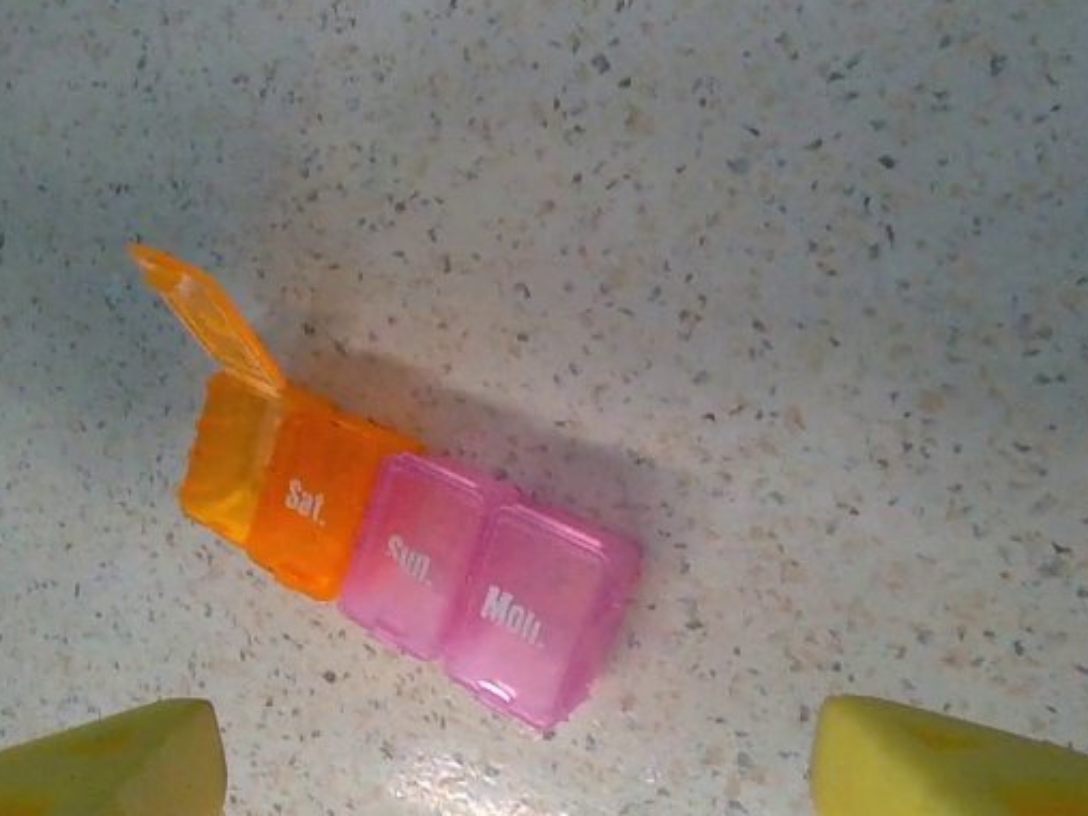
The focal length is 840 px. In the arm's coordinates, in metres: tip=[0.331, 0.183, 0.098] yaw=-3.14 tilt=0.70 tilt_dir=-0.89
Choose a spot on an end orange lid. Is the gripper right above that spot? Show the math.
End orange lid: at (211, 325)
Where the gripper would land: (715, 625)
Gap right in the picture ≈ -0.098 m
Gap up in the picture ≈ 0.064 m
Picture right, in the arm's axes = (cos(yaw), sin(yaw)) = (cos(-3.14), sin(-3.14)) = (-1.000, -0.002)
Picture up, in the arm's axes = (-sin(yaw), cos(yaw)) = (0.002, -1.000)
Move = gap right · picture right + gap up · picture up = -0.098 · (-1.000, -0.002) + 0.064 · (0.002, -1.000) = (0.098, -0.064) m
Target = tip + move = (0.331, 0.183) + (0.098, -0.064) = (0.429, 0.119) m
Length of the move = √(0.098² + (-0.064)²) = 0.117 m
Lined up (within 0.02 m)? 0.117 ≥ 0.02, so no
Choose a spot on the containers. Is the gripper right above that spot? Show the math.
Containers: at (404, 529)
Where the gripper would land: (715, 625)
Gap right in the picture ≈ -0.060 m
Gap up in the picture ≈ 0.020 m
Picture right, in the arm's axes = (cos(yaw), sin(yaw)) = (cos(-3.14), sin(-3.14)) = (-1.000, -0.002)
Picture up, in the arm's axes = (-sin(yaw), cos(yaw)) = (0.002, -1.000)
Move = gap right · picture right + gap up · picture up = -0.060 · (-1.000, -0.002) + 0.020 · (0.002, -1.000) = (0.060, -0.020) m
Target = tip + move = (0.331, 0.183) + (0.060, -0.020) = (0.391, 0.163) m
Length of the move = √(0.060² + (-0.020)²) = 0.063 m
Lined up (within 0.02 m)? 0.063 ≥ 0.02, so no
